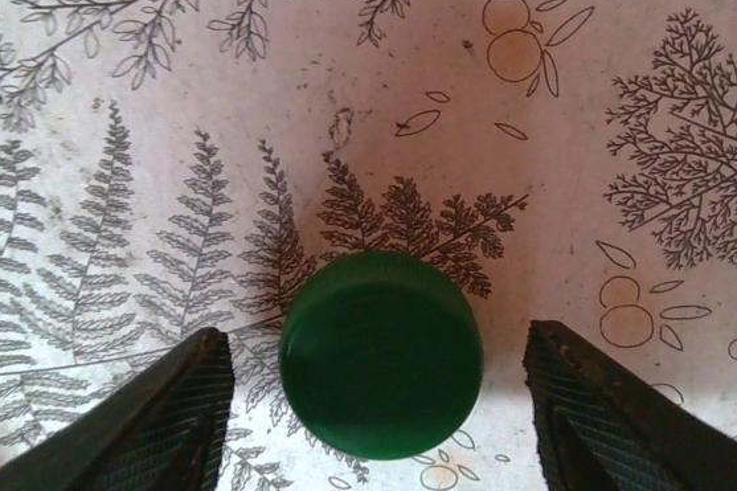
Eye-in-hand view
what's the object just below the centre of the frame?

round, dark green, looks like a cap or lid

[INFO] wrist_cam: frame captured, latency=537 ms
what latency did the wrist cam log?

537 ms

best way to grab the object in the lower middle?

close both fingers evenly on its sides

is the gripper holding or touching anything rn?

Doesn't look like it, the fingers are open with a visible gap on each side.

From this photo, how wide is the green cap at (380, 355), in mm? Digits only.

37

